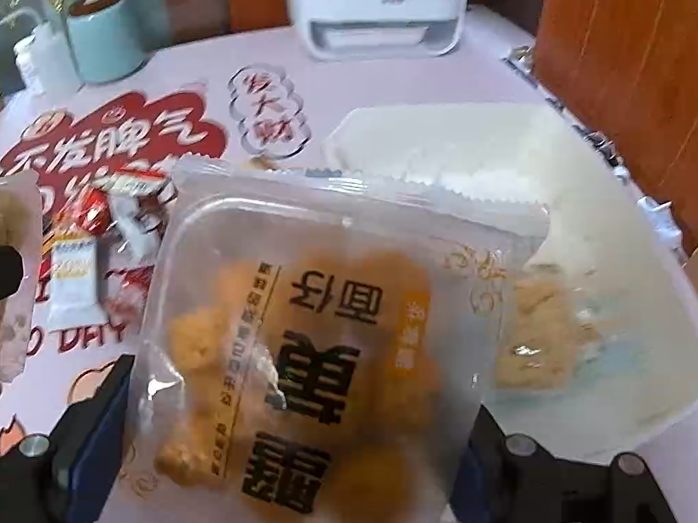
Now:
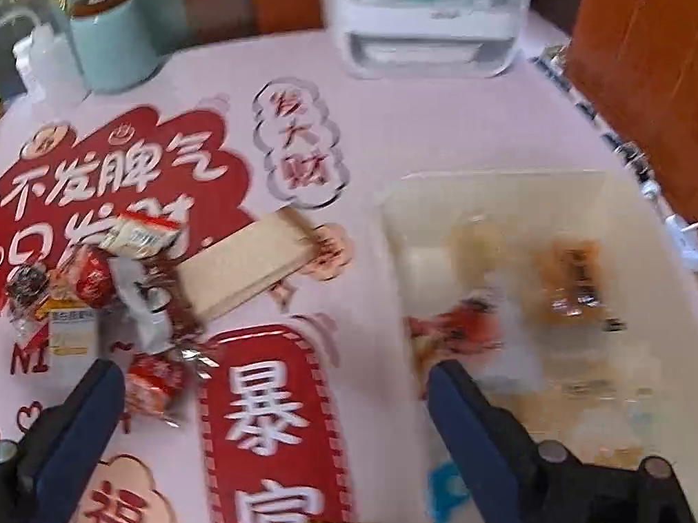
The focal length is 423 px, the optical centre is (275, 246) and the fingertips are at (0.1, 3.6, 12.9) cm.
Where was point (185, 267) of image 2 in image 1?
[172, 203]
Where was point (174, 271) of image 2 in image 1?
[163, 207]
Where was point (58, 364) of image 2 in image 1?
[60, 287]
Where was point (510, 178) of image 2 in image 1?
[446, 112]
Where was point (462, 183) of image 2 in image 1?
[404, 117]
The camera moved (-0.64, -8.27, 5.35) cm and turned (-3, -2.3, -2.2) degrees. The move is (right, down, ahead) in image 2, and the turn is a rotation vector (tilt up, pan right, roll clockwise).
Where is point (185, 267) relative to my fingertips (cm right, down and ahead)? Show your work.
In image 1: (172, 203)
Lens distortion: small
Corrected for the turn = (172, 203) rotated by (3, 2.3, 2.2) degrees = (191, 177)
Disparity in y = 177 - 267 = -90 px
Pixels from centre = 177 - 246 = -69 px
Depth = (focal length × move down - pixels from centre × move ahead) / disparity = (423 × (-8.27) - (-69) × 5.35) / (-90) = (-3498.21 - (-369.15)) / (-90) = -3129.06 / (-90) = 34.8 cm
Right of the camera ≈ -7.6 cm
Down from the camera ≈ 1.7 cm
From the fingertips = (right, down, depth) - fingertips = (-7.6, 1.7, 34.8) - (0.1, 3.6, 12.9) = (-7.7, -1.9, 21.9) cm
Between the fingers? no
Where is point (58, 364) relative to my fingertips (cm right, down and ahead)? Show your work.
In image 1: (60, 287)
Lens distortion: too large to triangulate
Depth ≈ 29.0 cm
Right of the camera ≈ -16.9 cm
Down from the camera ≈ 9.2 cm
From the fingertips = (right, down, depth) - fingertips = (-16.9, 9.2, 29.0) - (0.1, 3.6, 12.9) = (-17.0, 5.6, 16.1) cm
Between the fingers? no
